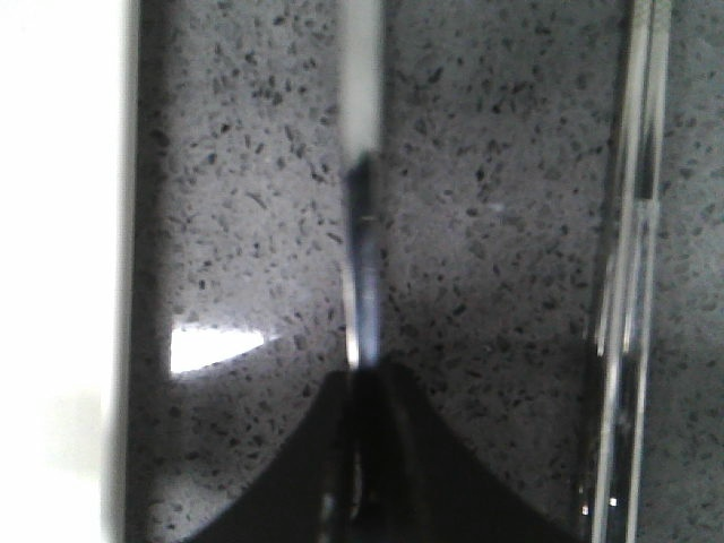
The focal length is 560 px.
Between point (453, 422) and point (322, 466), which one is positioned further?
point (453, 422)

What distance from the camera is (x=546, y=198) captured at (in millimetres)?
122

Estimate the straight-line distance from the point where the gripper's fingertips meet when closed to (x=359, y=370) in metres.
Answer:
0.010

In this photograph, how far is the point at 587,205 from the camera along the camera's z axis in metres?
0.122

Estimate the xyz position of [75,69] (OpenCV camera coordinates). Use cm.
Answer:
(-6.0, -4.0, 11.9)

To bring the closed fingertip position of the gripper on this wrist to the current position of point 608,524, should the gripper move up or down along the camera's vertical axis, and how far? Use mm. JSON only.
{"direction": "down", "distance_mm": 27}

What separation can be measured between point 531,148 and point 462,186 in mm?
17

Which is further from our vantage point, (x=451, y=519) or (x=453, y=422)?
(x=453, y=422)

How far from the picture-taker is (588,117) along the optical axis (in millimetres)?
121

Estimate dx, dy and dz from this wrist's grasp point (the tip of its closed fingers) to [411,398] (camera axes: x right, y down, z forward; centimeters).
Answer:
(0.6, -0.7, -1.9)

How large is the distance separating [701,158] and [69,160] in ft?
0.446

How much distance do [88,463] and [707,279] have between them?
0.465 feet

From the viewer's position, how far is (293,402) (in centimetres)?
12.5

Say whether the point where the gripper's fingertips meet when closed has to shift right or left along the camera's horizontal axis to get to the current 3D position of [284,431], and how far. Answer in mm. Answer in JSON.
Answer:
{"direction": "left", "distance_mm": 20}

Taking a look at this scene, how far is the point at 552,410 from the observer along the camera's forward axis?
0.410 ft

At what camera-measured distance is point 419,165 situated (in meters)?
0.122

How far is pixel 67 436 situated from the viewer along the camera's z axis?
12.4 cm

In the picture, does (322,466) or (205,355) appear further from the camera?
(205,355)

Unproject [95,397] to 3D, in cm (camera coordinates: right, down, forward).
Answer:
(-5.8, 3.1, 12.3)

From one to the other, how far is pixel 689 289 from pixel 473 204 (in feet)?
0.167

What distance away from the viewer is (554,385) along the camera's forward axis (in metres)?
0.124

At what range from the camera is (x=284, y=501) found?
0.229 feet

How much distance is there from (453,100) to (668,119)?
46mm

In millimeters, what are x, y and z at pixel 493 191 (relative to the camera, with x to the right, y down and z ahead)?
(30, -15, 122)
